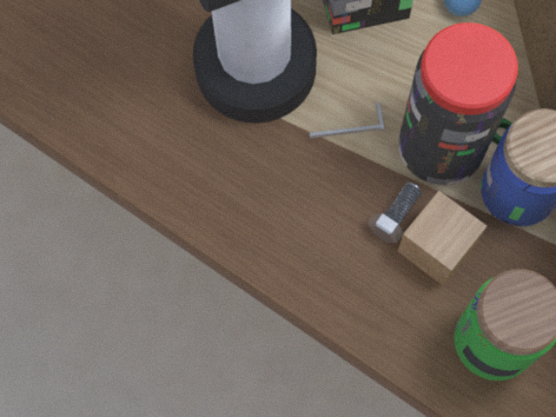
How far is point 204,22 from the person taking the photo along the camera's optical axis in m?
0.862

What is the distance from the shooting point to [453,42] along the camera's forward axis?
71.9cm

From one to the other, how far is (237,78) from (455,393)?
0.989 feet

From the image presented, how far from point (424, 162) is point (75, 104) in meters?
0.297

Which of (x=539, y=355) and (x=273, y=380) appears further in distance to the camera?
(x=273, y=380)

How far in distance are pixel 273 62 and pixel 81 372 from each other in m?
0.789

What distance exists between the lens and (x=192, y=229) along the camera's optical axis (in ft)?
2.744

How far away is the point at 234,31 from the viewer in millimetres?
762

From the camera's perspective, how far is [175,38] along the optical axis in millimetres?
893

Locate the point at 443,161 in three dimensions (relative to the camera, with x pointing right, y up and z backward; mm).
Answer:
(126, 36, -791)

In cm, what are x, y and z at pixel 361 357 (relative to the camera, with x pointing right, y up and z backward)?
(6.5, -11.5, -80.1)

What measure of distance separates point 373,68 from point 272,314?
67.4cm

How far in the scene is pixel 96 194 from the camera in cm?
155.4

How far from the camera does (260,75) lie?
0.826 m

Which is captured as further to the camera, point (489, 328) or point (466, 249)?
point (466, 249)

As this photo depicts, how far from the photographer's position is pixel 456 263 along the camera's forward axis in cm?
77.7
